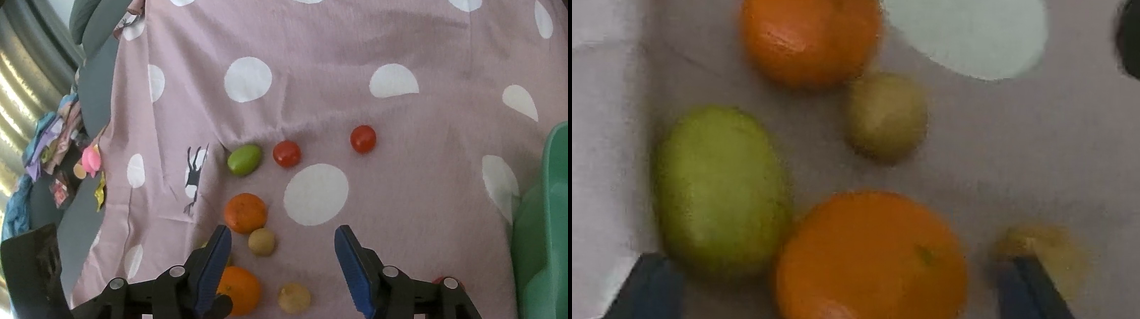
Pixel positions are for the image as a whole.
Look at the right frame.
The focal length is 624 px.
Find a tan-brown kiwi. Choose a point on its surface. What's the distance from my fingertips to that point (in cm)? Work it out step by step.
Where the fingertips would meet: pixel (847, 271), depth ≈ 13.1 cm
Tan-brown kiwi: pixel (886, 116), depth ≈ 17.3 cm
Ahead = object depth − fingertip depth = 17.3 − 13.1 = 4.2 cm
Right of the fingertips ≈ 1.1 cm
Down from the fingertips ≈ -3.3 cm
Distance = √(ahead² + right² + down²) = √(4.2² + 1.1² + (-3.3)²) = 5.5 cm
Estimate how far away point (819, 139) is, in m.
0.18
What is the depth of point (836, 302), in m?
0.13
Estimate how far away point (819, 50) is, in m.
0.17
